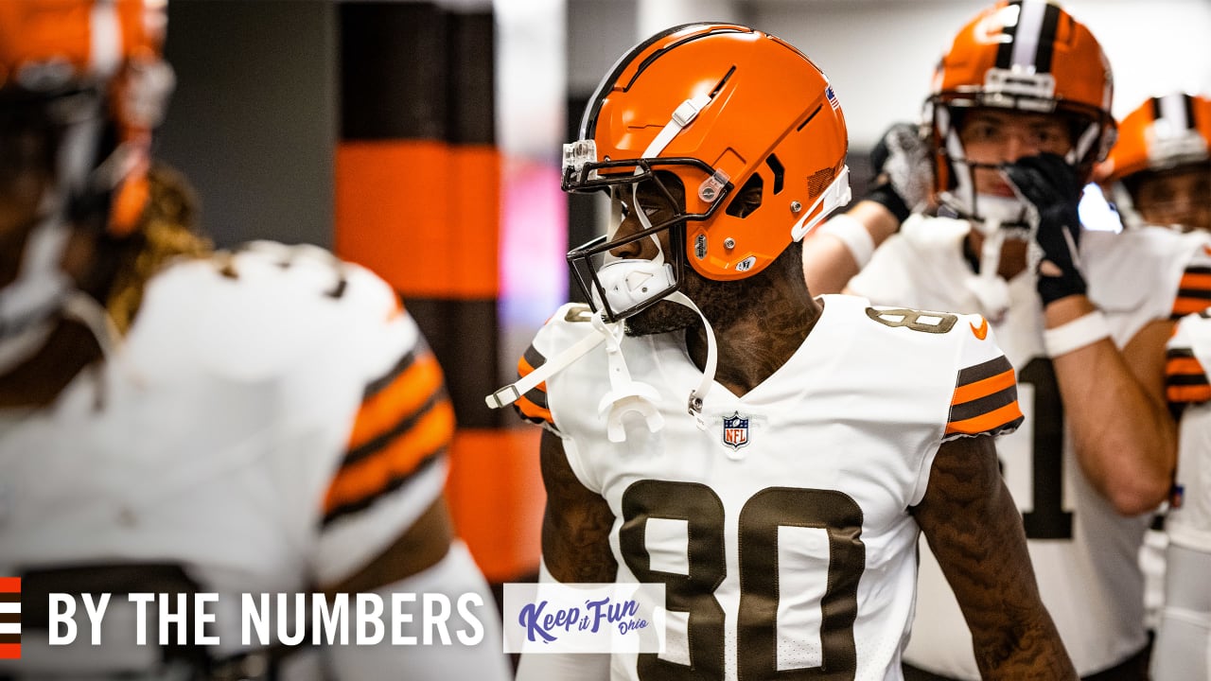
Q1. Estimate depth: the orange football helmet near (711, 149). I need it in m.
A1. 1.610 meters

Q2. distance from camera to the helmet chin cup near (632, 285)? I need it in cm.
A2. 160.2 centimeters

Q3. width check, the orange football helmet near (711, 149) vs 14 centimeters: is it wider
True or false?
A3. true

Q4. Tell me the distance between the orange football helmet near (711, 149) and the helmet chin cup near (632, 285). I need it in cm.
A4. 15.8 centimeters

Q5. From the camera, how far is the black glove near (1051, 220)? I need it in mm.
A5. 1972 millimeters

